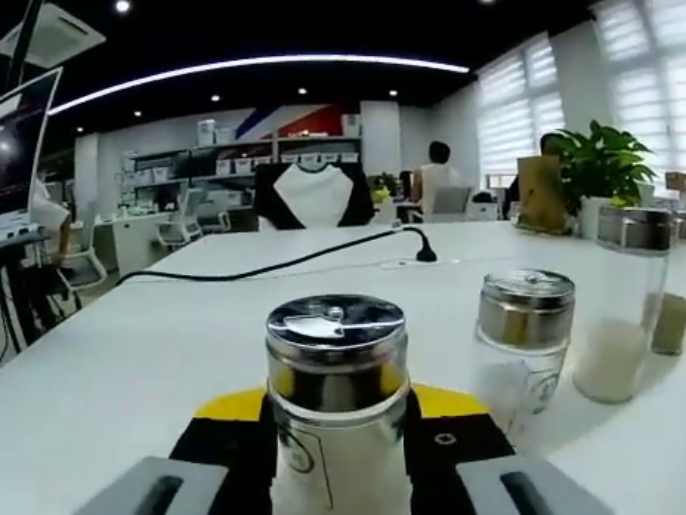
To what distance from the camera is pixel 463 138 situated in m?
4.30

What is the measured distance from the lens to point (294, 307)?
0.342 feet

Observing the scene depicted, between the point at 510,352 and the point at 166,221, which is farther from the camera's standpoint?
the point at 166,221

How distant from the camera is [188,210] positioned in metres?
2.84

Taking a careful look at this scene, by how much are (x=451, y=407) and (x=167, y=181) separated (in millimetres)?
5643

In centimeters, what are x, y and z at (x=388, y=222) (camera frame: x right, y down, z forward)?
(42.1, -32.4, 287.2)

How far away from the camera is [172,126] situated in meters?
4.66

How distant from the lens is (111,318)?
11.37 inches

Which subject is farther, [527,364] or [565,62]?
[565,62]

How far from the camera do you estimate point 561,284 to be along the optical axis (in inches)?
4.12

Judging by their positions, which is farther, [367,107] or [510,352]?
[367,107]

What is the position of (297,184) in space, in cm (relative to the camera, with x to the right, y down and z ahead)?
(-17.3, -28.0, 115.9)

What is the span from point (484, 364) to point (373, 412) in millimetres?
56

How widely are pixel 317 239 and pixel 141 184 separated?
5309 mm

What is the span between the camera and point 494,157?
11.903 ft

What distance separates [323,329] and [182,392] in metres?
0.15

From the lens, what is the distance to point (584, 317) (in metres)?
0.25

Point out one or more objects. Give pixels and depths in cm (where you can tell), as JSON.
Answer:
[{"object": "black cable", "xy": [289, 261]}, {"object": "white table", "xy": [126, 375], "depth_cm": 18.6}, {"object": "clear seasoning bottle", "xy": [336, 360]}]
